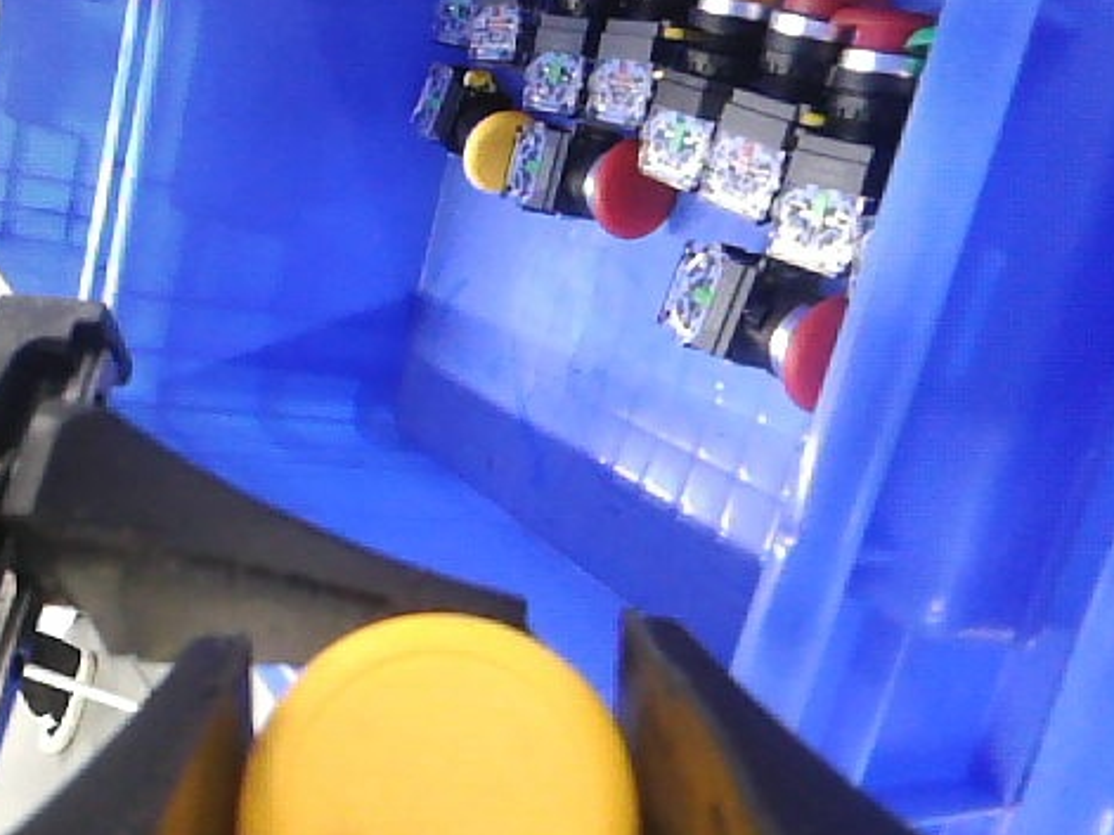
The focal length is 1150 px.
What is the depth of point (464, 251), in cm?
54.4
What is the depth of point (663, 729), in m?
0.10
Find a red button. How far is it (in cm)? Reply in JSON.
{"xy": [881, 31], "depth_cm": 32.5}
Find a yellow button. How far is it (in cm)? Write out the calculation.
Pixel: (438, 812)
Edges: (242, 801), (635, 801)
Span in pixels = 635 - 242 = 393 px
Actual span ~ 3.2 cm
Depth = focal length * actual span / span in pixels = 1150 * 3.2 / 393 = 9.4 cm
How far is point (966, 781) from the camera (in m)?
0.23
